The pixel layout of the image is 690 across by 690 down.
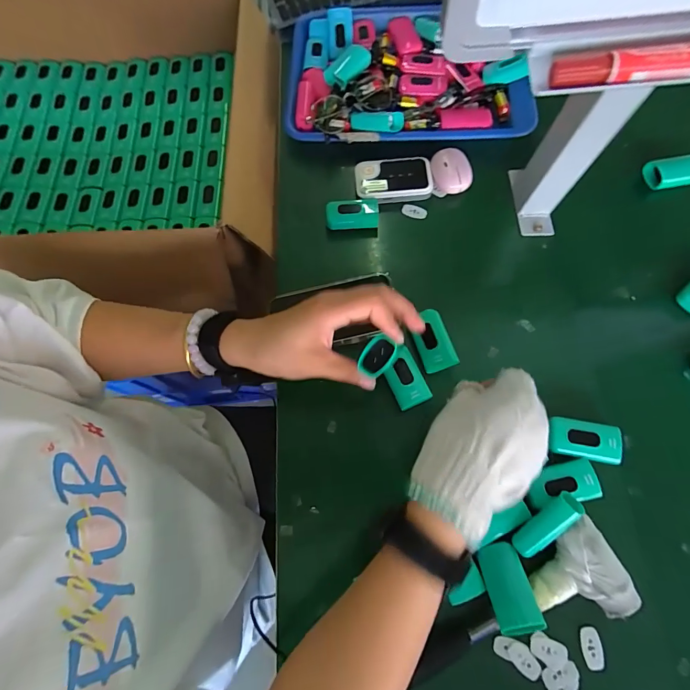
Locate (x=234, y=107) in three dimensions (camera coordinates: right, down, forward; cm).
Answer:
(-16.4, -35.2, 55.0)

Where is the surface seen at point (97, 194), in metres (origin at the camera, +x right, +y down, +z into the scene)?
(-0.361, -0.219, 0.541)

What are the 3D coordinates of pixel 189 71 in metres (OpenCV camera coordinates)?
(-0.252, -0.442, 0.599)

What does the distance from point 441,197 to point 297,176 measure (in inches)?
7.69

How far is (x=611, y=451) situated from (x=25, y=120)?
2.963 ft

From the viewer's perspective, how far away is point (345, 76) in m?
0.514

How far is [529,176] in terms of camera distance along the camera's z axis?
17.41 inches

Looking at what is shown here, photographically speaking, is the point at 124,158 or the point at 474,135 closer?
the point at 474,135

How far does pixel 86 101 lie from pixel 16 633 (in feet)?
2.361

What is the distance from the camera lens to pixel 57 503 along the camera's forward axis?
22.2 cm

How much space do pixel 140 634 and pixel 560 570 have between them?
336mm

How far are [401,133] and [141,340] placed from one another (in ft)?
1.345

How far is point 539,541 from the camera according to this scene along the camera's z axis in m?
0.327

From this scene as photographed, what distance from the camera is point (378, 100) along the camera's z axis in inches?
20.05

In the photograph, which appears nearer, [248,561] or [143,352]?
[143,352]

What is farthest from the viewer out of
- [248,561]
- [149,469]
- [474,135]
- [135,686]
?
[474,135]

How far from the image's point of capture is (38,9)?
22.18 inches

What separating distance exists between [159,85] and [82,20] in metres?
0.145

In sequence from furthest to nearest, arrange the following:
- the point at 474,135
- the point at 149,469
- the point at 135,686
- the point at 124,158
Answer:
the point at 124,158
the point at 474,135
the point at 149,469
the point at 135,686

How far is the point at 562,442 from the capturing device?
368mm

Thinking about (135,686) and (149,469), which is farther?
(149,469)

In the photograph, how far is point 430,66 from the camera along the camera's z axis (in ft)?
1.731

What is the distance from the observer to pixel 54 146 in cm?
56.4
